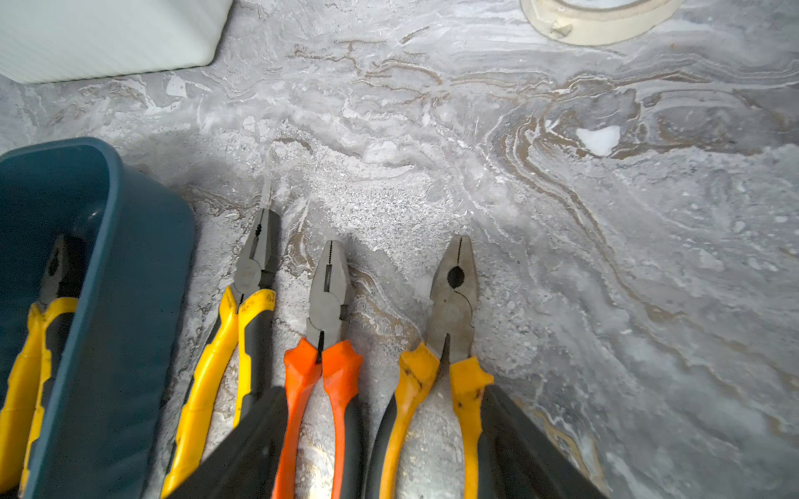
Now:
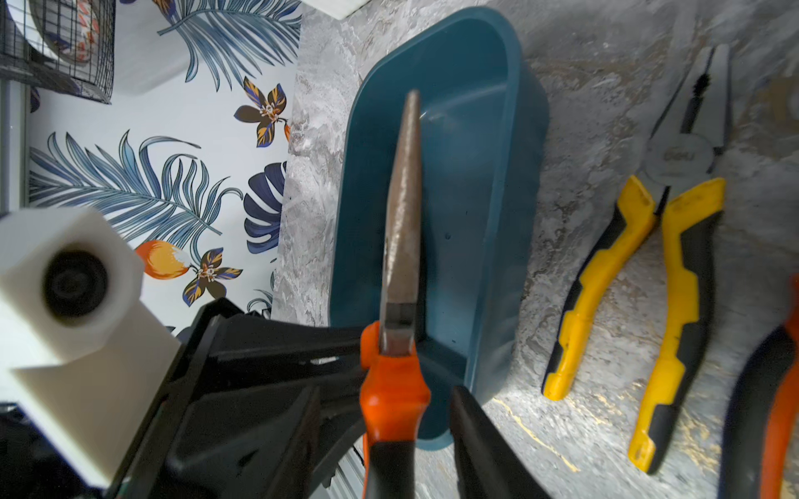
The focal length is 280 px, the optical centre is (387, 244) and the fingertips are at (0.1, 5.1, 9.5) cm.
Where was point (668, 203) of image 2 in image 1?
[240, 305]
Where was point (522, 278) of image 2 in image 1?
[167, 378]
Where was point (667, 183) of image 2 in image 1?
[242, 292]
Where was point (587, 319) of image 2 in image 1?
[199, 408]
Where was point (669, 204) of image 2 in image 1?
[240, 307]
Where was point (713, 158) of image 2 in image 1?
[261, 276]
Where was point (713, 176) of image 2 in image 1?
[261, 288]
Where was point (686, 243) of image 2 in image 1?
[246, 334]
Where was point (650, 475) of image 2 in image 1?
out of view
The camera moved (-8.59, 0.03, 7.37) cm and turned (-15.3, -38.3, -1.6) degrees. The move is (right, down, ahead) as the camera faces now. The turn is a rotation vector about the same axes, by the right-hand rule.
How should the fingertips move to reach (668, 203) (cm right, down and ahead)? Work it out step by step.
Same point in image 1: (240, 305)
Lens distortion: small
Corrected for the turn = (240, 305) rotated by (15.3, 38.3, 1.6) degrees = (441, 223)
Parallax in x = 441 - 668 = -227 px
Pixels from centre = 441 - 387 = 54 px
Depth = (focal length * move right - pixels from centre * move ahead) / parallax = (280 * (-8.59) - 54 * 7.37) / (-227) = (-2405.2 - 397.98) / (-227) = -2803.18 / (-227) = 12.3 cm
Right of the camera = (x - centre x) * depth / focal length = (668 - 387) * 12.3 / 280 = 12.3 cm
Down from the camera = (y - centre y) * depth / focal length = (203 - 244) * 12.3 / 280 = -1.8 cm
From the fingertips = (right, down, depth) - fingertips = (12.3, -1.8, 12.3) - (0.1, 5.1, 9.5) = (12.2, -6.9, 2.8) cm
Between the fingers? no
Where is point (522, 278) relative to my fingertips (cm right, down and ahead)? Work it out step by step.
Same point in image 1: (167, 378)
Lens distortion: small
Corrected for the turn = (167, 378) rotated by (15.3, 38.3, 1.6) degrees = (393, 273)
Parallax in x = 393 - 522 = -129 px
Pixels from centre = 393 - 387 = 6 px
Depth = (focal length * move right - pixels from centre * move ahead) / parallax = (280 * (-8.59) - 6 * 7.37) / (-129) = (-2405.2 - 44.22) / (-129) = -2449.42 / (-129) = 19.0 cm
Right of the camera ≈ 9.3 cm
Down from the camera ≈ 2.2 cm
From the fingertips = (right, down, depth) - fingertips = (9.3, 2.2, 19.0) - (0.1, 5.1, 9.5) = (9.2, -2.9, 9.5) cm
Between the fingers? no
